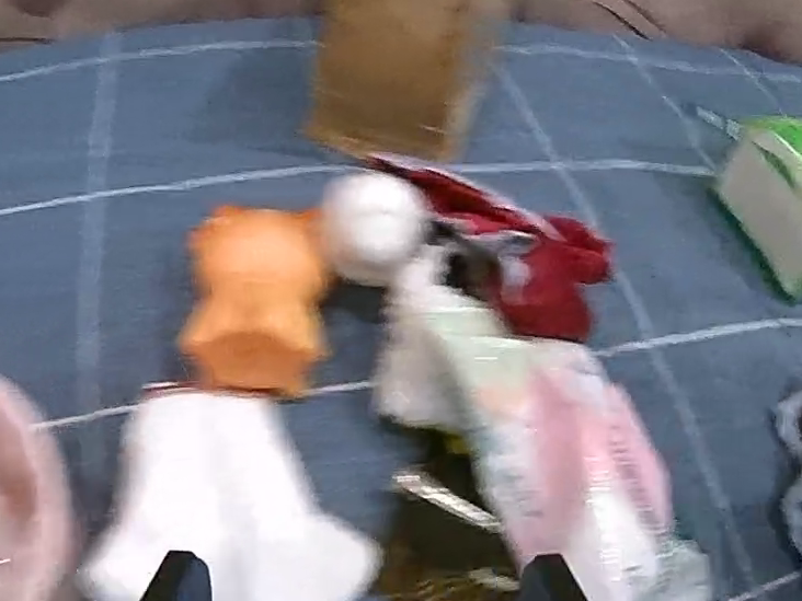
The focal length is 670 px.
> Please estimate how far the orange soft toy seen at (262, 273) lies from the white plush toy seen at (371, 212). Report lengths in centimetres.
4.6
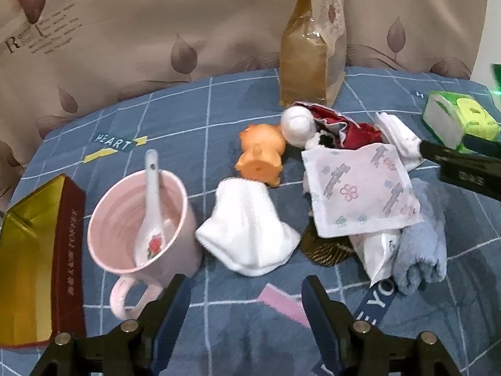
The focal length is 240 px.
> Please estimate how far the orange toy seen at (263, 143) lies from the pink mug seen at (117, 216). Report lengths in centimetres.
16.9
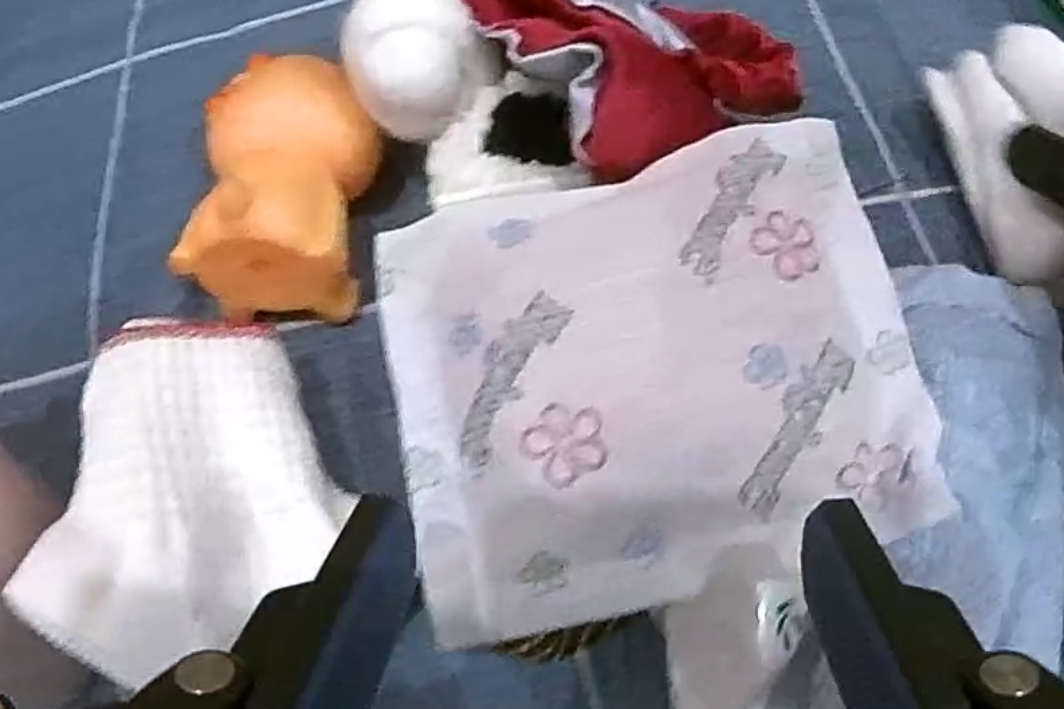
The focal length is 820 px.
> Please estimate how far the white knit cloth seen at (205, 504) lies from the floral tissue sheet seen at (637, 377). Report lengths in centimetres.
9.9
